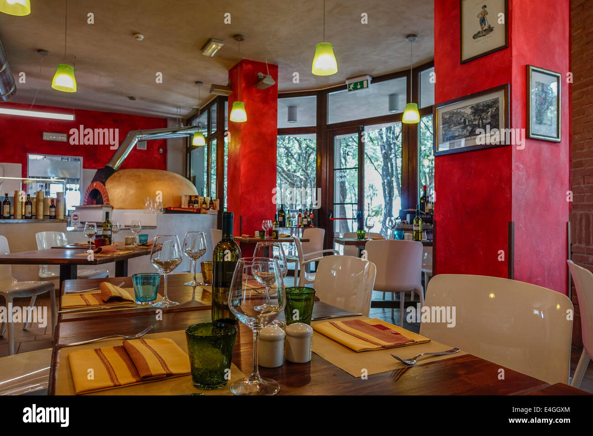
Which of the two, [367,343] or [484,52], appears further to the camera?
[484,52]

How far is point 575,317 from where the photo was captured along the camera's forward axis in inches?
122

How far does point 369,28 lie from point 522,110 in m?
2.68

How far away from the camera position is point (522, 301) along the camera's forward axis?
3.59 ft

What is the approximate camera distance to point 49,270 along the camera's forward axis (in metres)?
3.82

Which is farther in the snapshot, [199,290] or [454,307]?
[199,290]

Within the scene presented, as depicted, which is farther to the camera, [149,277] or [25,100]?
[25,100]

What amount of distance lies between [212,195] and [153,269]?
8.50 ft

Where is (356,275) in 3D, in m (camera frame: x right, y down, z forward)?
(0.25, 0.24, 1.64)

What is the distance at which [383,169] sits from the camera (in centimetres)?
623

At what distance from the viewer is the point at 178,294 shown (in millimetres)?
1500

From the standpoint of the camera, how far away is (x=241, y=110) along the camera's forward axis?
4.89 metres

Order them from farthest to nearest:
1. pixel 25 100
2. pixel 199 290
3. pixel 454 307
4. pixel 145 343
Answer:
1. pixel 25 100
2. pixel 199 290
3. pixel 454 307
4. pixel 145 343

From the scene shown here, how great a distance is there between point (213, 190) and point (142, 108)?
8.03 ft

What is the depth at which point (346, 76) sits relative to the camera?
245 inches

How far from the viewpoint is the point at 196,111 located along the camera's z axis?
27.9 feet

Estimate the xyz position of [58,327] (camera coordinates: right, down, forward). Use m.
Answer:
(-0.62, 0.29, 1.04)

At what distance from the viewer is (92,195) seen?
7988 mm

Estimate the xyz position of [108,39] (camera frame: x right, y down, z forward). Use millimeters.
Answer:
(-2393, -2277, 5070)

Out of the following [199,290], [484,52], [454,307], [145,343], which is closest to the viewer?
[145,343]

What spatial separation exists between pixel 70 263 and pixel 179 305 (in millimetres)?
1402

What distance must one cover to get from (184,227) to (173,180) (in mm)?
2163

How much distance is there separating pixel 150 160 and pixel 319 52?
22.1ft
